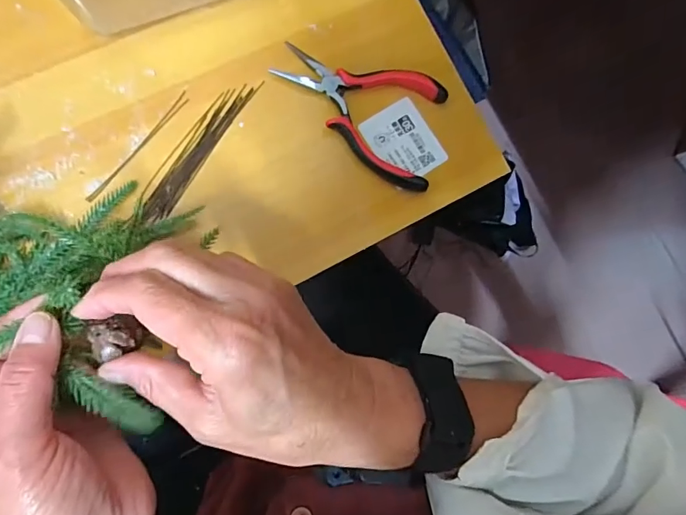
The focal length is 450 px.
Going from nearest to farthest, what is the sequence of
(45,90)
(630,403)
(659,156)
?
(630,403)
(45,90)
(659,156)

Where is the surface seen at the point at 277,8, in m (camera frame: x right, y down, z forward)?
(-0.050, -0.188, 0.339)

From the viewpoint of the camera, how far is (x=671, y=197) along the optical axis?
100.1cm

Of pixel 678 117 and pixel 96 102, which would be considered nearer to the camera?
pixel 96 102

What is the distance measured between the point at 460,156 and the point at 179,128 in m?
0.21

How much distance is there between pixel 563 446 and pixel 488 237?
67.1 centimetres

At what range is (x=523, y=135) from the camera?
1085mm

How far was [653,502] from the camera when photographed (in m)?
0.23

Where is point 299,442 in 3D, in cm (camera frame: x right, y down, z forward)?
(-1.9, 7.9, 19.1)

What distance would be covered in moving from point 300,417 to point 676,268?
1089 millimetres

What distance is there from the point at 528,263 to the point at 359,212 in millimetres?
666

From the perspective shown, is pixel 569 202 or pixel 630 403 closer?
pixel 630 403

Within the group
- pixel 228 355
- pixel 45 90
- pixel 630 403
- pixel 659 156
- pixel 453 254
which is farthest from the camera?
pixel 659 156

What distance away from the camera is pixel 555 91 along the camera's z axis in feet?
3.27

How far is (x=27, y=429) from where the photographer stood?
0.547 feet

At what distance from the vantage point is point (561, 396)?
25.3 cm

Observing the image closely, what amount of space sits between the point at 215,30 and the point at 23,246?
0.666ft

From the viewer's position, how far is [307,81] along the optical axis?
1.100 feet

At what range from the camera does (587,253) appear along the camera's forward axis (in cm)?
104.3

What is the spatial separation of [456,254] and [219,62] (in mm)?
633

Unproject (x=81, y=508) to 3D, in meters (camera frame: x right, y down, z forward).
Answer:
(-0.104, 0.100, 0.173)

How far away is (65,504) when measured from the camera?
16.8 cm

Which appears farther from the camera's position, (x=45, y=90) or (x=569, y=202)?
(x=569, y=202)
